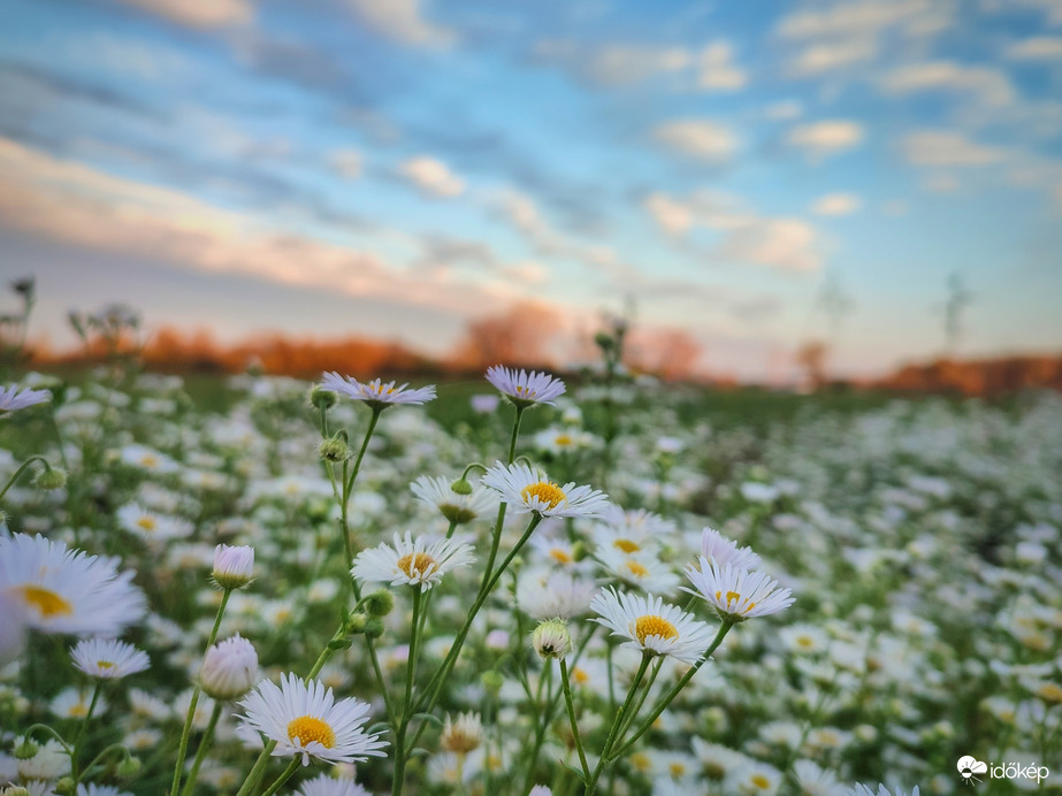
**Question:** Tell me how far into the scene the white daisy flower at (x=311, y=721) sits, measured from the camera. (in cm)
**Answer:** 10.2cm

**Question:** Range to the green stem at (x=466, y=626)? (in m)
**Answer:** 0.103m

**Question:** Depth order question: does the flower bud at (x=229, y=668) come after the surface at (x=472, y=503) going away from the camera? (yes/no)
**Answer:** no

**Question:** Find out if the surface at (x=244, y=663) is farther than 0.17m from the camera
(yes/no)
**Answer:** no

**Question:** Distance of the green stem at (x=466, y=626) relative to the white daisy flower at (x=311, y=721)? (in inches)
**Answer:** 1.0in

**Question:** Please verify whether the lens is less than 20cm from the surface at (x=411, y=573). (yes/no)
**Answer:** yes

